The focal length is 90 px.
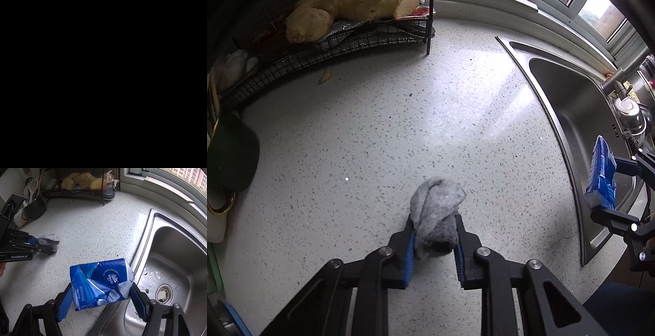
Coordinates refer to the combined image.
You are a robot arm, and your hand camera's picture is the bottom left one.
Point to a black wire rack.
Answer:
(86, 194)

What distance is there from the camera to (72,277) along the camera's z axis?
0.100 m

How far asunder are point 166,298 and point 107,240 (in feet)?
1.319

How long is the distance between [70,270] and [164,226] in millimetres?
294

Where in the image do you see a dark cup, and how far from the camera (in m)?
(35, 208), 0.259 m

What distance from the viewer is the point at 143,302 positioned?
0.067 meters

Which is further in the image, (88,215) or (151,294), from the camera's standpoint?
(151,294)

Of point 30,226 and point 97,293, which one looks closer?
point 97,293

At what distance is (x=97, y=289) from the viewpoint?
0.097m

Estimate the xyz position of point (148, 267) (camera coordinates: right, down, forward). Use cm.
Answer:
(21.0, 6.8, 36.9)

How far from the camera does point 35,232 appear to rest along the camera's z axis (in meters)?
0.257

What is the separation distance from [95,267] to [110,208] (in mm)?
230

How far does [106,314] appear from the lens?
5.29 inches

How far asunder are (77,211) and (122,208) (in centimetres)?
15.0

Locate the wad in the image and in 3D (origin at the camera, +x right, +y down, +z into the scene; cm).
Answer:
[48, 241], at (-13.0, -2.9, 18.5)

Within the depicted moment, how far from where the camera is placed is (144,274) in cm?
35.8

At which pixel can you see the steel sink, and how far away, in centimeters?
(179, 263), 31.6 centimeters

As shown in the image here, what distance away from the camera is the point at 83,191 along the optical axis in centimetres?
26.8

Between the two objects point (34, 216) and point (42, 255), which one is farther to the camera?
point (34, 216)

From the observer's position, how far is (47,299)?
6.12 inches

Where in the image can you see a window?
(189,173)

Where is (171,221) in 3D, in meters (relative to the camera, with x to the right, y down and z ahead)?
(0.239, -0.115, 0.233)

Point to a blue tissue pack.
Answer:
(100,283)
